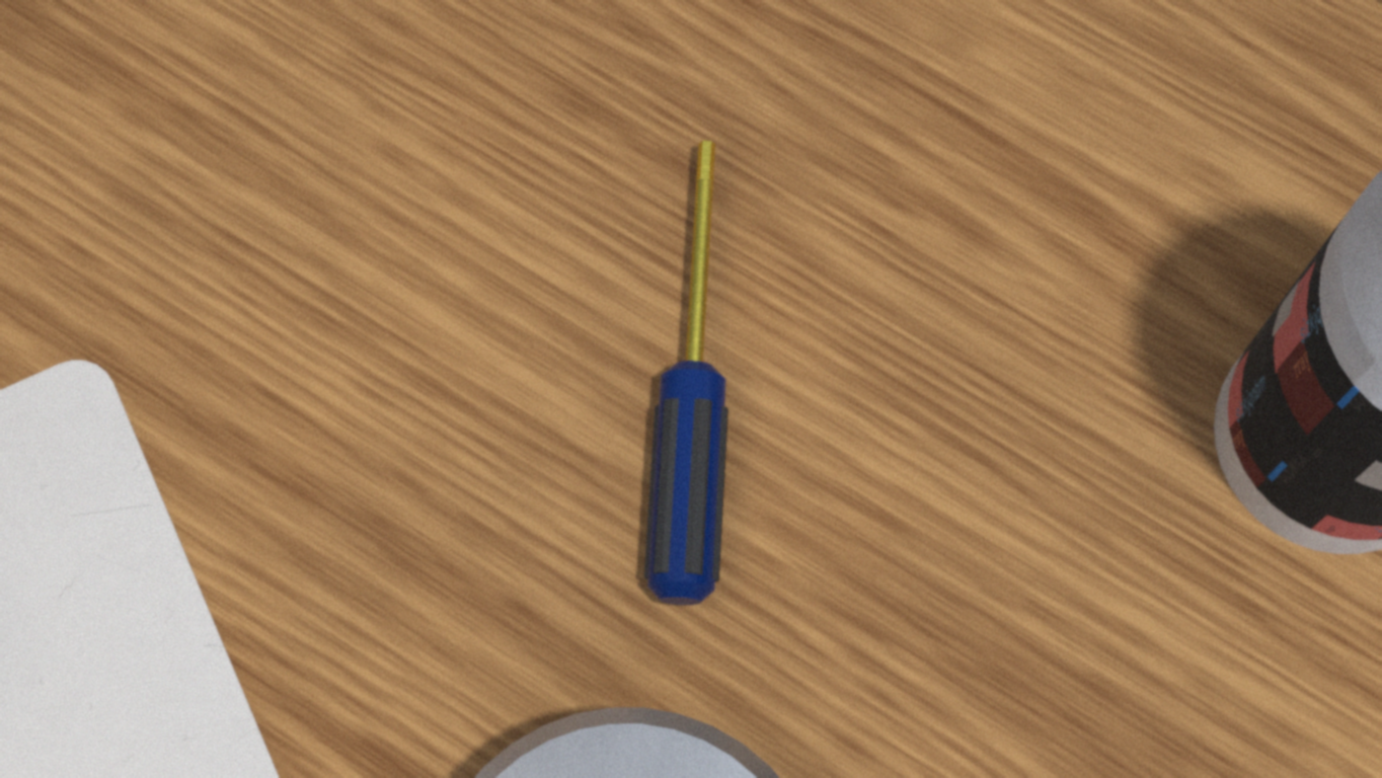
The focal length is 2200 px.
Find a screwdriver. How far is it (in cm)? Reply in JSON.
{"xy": [689, 442], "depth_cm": 49.9}
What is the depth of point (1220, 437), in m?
0.508
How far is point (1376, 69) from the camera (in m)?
0.539
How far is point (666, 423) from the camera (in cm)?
50.2
